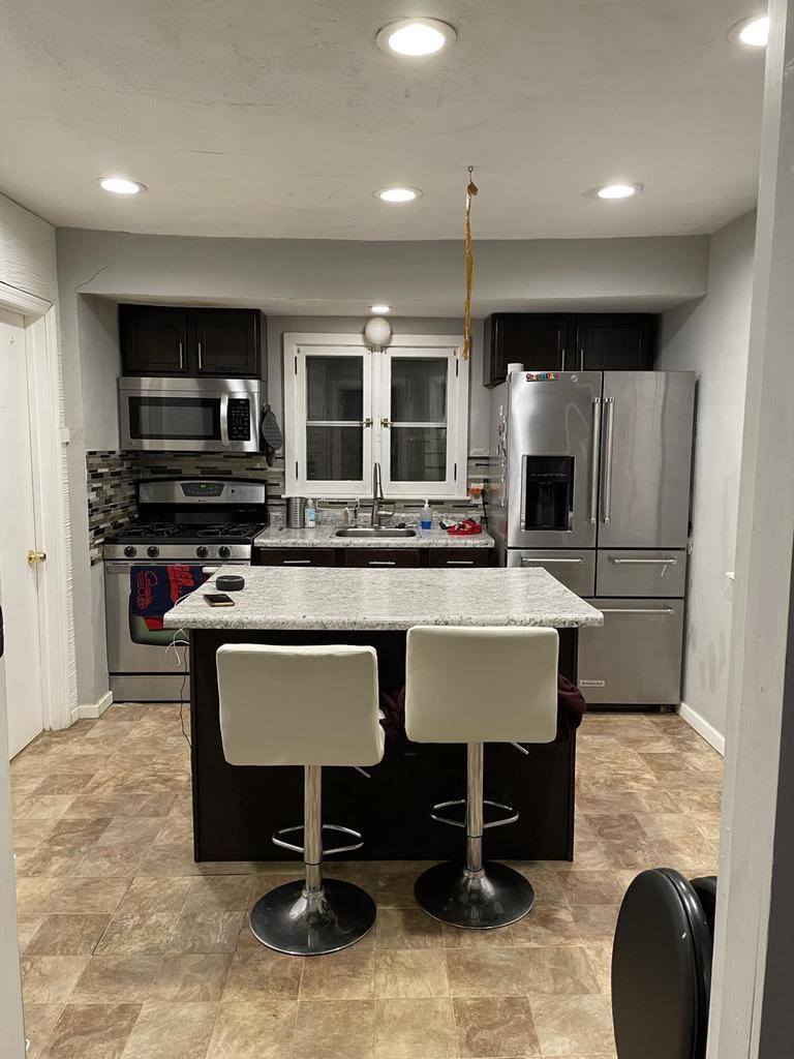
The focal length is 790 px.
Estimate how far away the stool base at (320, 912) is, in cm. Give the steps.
Endpoints: (249, 918), (376, 917)
True size ≈ 38.5 cm
Size in the image = √((376 − 249)² + (918 − 917)²) = 127 px
Depth = focal length × true size / size in the image = 790 × 38.5 / 127 = 239.5 cm
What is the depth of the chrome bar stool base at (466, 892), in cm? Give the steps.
Endpoints: (414, 895), (534, 895)
True size ≈ 38.5 cm
Size in the image = 534 − 414 = 120 px
Depth = focal length × true size / size in the image = 790 × 38.5 / 120 = 253.5 cm
